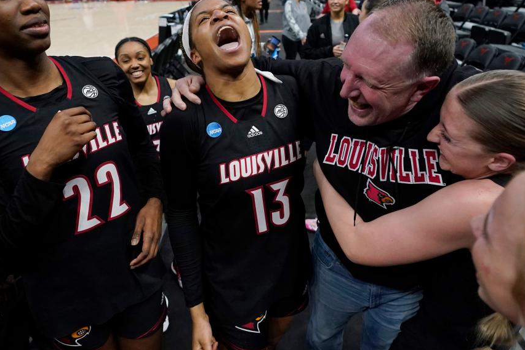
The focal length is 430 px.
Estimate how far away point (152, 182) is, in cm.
138.1
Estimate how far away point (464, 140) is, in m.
0.922
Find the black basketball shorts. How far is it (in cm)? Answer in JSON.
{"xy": [116, 327], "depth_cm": 127.3}
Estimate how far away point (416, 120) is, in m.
1.094
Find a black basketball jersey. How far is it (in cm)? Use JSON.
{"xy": [85, 208], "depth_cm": 111.5}
